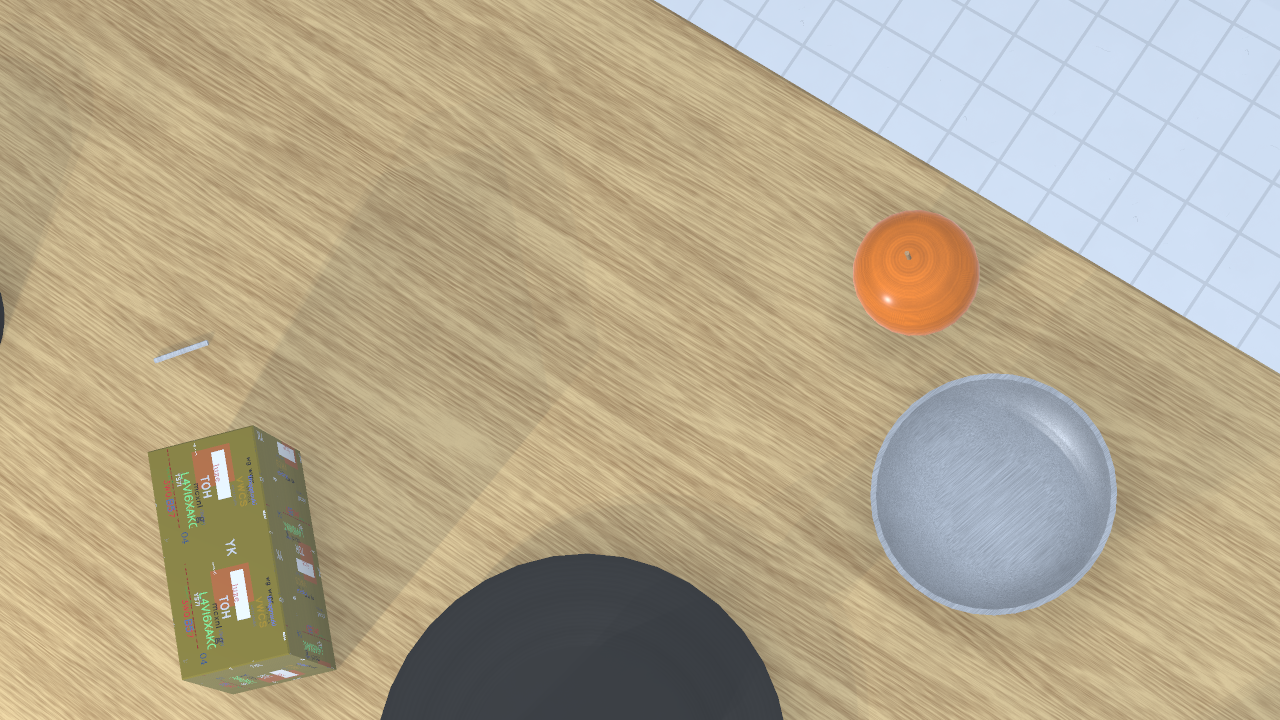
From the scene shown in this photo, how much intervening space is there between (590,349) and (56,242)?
0.345 metres

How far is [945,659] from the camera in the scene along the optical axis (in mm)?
1428

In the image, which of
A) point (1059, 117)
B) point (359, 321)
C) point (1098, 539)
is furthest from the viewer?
point (1059, 117)

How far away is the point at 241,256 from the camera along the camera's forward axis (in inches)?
61.90

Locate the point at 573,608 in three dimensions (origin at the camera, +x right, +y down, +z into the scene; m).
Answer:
(-0.037, 0.139, 1.468)

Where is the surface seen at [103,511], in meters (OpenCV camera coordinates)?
(-0.317, 0.090, 1.555)

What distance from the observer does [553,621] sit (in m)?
1.471

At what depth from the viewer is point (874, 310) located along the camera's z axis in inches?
56.42

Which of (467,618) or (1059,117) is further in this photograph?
(1059,117)

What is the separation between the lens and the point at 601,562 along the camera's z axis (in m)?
1.464

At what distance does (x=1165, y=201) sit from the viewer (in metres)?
2.398

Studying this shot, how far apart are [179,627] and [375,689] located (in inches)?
4.76

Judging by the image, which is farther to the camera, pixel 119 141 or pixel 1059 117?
pixel 1059 117

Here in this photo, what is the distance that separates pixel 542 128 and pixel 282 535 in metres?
0.286

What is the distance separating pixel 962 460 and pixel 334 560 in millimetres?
365

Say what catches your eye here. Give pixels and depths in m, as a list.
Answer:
- bowl [993,494]: 1.438 m

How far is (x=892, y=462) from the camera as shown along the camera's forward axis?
1.424 m

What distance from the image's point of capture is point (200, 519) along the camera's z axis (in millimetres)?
1456
